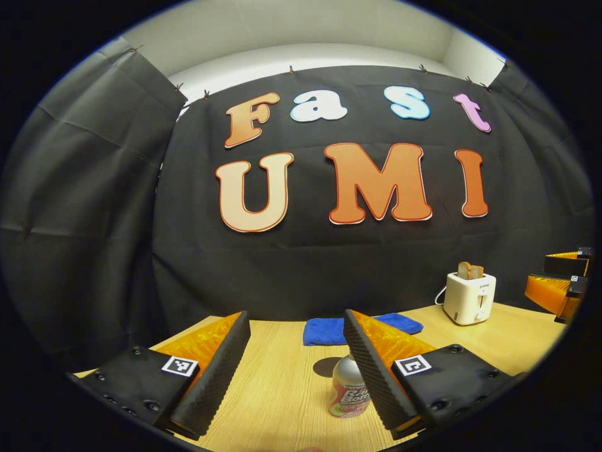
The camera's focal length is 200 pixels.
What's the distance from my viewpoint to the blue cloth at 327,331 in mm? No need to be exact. 455 mm
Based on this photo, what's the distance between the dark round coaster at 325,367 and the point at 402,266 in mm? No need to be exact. 398 mm
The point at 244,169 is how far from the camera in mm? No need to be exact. 643 mm
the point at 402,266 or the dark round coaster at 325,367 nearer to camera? the dark round coaster at 325,367
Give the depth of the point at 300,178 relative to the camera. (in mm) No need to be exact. 610 mm
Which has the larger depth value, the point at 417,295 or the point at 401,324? the point at 417,295
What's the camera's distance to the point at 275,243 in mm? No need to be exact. 595 mm
